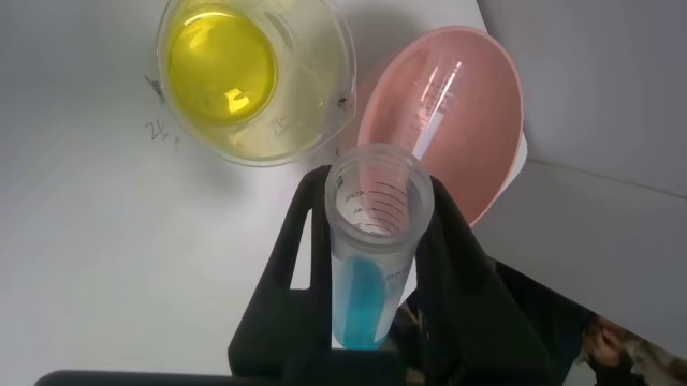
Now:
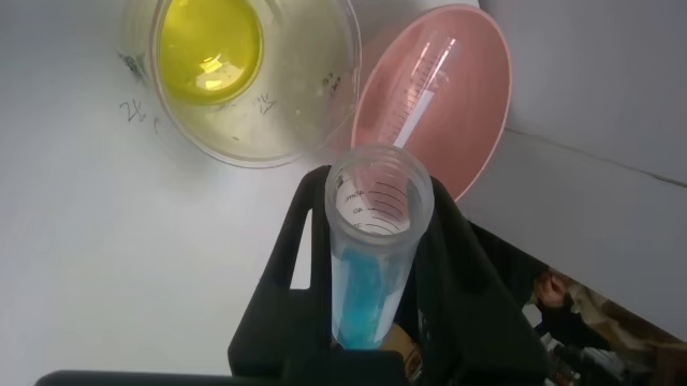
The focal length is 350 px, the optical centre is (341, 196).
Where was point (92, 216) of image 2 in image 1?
[114, 228]
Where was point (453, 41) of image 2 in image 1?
[459, 64]
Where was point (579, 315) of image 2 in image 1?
[641, 378]
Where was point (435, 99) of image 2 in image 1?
[445, 120]
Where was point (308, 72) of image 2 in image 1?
[320, 97]
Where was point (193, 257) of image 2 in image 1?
[207, 277]
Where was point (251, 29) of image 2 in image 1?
[266, 57]
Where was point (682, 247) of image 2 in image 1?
out of view
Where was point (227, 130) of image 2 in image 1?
[242, 150]
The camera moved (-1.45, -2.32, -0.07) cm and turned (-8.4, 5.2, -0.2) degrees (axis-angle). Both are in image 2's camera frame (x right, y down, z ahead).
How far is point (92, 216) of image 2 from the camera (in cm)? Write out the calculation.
Same point in image 1: (114, 228)
Lens distortion: small
Without the rotation = (114, 228) rotated by (8.4, -5.2, 0.2) degrees = (67, 176)
Disparity in y = 176 - 216 = -40 px
Pixels from centre = 176 - 196 = -20 px
Depth = (focal length · move down - pixels from centre · move ahead) / disparity = (350 · (-2.32) - (-20) · (-0.07)) / (-40) = (-812 - 1.4) / (-40) = -813.4 / (-40) = 20.3 cm
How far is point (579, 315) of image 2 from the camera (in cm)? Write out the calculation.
Same point in image 1: (641, 378)
Lens distortion: small
Without the rotation = (641, 378) rotated by (8.4, -5.2, 0.2) degrees = (574, 308)
Disparity in y = 308 - 315 = -7 px, too small to triangulate
Depth by eye ≈ 106.0 cm
